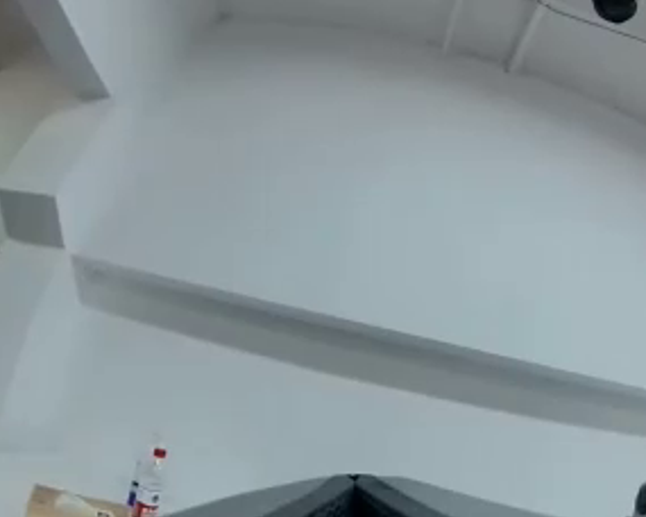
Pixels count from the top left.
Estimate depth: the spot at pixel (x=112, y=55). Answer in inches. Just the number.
49.5
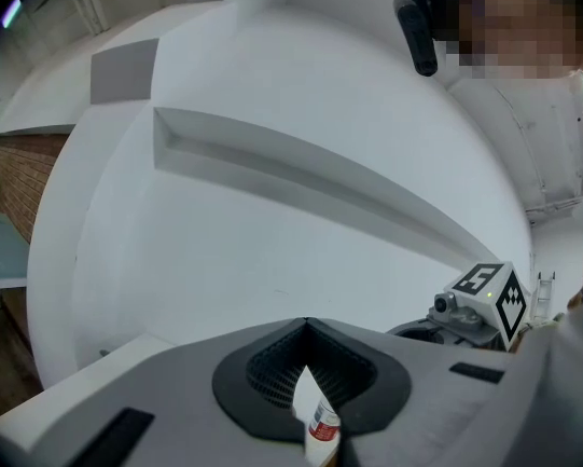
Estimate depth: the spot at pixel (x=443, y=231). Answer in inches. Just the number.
24.9
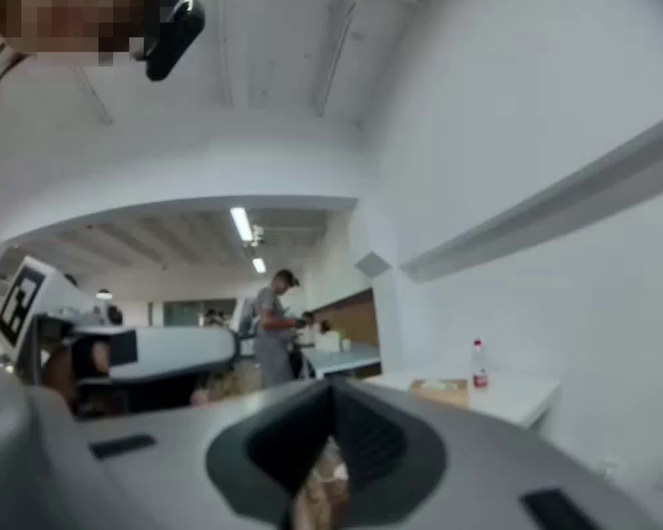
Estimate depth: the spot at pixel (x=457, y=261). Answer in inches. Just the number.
43.5
